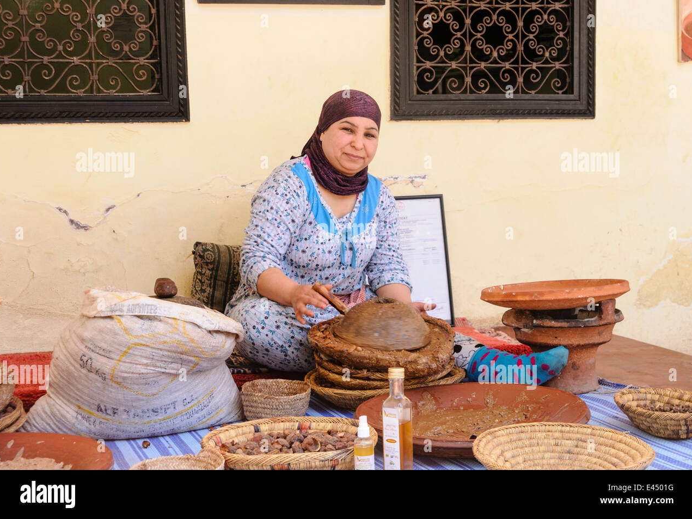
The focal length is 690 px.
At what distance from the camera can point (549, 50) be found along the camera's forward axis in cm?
436

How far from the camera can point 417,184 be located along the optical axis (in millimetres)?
4273

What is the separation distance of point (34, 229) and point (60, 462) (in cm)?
213

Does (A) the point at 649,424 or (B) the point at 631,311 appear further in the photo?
(B) the point at 631,311

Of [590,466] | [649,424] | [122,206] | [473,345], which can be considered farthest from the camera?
[122,206]

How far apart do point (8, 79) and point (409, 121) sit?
90.9 inches

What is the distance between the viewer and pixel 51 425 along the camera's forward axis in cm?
244

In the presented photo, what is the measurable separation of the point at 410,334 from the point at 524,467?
0.84m

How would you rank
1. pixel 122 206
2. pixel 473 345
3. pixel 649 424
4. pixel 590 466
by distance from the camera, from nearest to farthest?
pixel 590 466
pixel 649 424
pixel 473 345
pixel 122 206

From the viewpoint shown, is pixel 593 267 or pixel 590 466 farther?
pixel 593 267

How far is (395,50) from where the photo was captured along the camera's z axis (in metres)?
4.15

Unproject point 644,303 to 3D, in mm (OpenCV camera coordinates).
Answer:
(1990, 291, 4572)

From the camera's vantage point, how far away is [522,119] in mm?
4346

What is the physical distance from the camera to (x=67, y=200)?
385 cm

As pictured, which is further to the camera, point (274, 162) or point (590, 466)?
point (274, 162)

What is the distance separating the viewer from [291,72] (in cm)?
407

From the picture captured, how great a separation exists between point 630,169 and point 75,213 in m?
3.47

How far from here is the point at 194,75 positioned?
156 inches

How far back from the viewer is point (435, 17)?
4.19 m

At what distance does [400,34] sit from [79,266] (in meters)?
2.33

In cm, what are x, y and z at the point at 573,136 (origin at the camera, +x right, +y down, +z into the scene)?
(147, -79, 442)

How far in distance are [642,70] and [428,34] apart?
1.46m

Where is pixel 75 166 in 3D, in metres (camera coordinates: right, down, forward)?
(-1.52, -0.52, 3.85)
